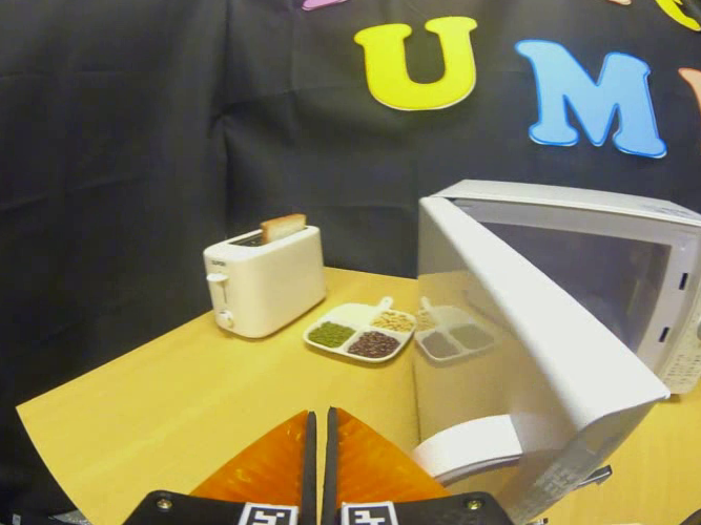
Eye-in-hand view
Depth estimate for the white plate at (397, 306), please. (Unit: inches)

24.0

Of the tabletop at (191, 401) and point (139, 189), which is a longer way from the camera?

point (139, 189)

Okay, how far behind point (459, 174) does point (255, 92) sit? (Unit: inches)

4.4

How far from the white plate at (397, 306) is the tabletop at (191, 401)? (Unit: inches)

15.4

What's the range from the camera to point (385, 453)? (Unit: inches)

4.0

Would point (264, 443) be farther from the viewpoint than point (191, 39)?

Nope

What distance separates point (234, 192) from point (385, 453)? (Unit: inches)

37.4

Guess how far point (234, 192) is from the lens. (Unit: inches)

36.8

